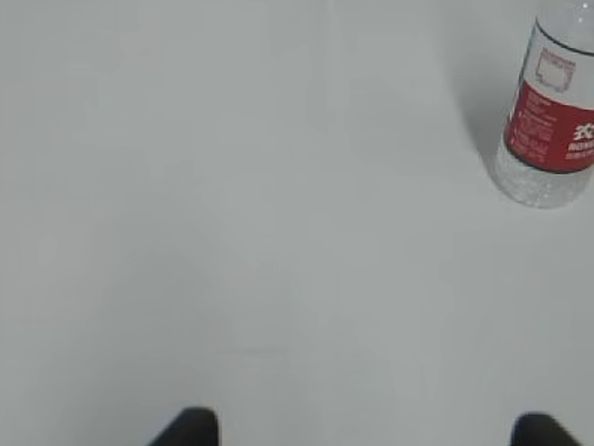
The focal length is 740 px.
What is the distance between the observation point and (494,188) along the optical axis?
1.646 feet

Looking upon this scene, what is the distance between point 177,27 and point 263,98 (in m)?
0.122

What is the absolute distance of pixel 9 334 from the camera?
41.7 cm

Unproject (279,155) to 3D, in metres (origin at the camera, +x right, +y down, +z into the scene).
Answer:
(-0.012, -0.048, 0.527)

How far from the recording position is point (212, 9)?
2.176 feet

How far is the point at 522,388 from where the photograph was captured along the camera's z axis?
1.273 ft

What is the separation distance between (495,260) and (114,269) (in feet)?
0.764

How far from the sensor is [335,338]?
0.413 m

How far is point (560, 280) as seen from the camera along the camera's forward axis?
442 mm

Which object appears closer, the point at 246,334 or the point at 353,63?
the point at 246,334

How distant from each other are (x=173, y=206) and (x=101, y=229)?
0.046 m

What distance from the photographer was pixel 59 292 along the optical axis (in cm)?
43.9

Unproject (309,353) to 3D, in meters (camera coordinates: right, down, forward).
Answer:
(0.007, 0.072, 0.406)

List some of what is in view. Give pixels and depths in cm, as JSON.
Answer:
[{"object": "bottle", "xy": [570, 72], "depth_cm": 41.9}]

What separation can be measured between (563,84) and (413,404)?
0.672 ft

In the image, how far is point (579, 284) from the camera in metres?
0.439

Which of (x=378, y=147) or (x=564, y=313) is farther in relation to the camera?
(x=378, y=147)
